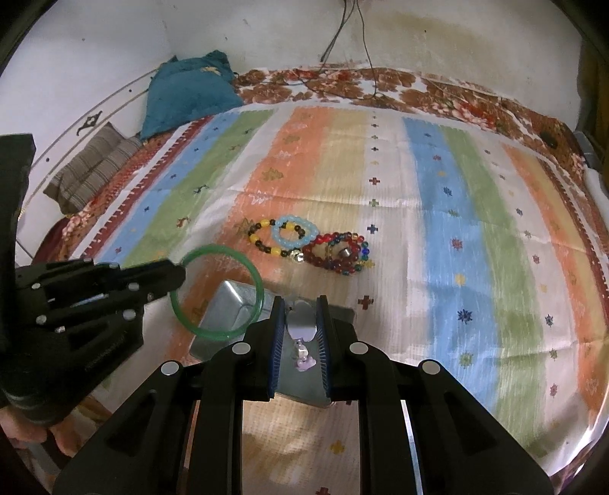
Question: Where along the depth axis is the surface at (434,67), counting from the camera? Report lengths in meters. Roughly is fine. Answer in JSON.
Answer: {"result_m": 0.62}

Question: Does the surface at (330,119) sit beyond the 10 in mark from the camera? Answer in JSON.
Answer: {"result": true}

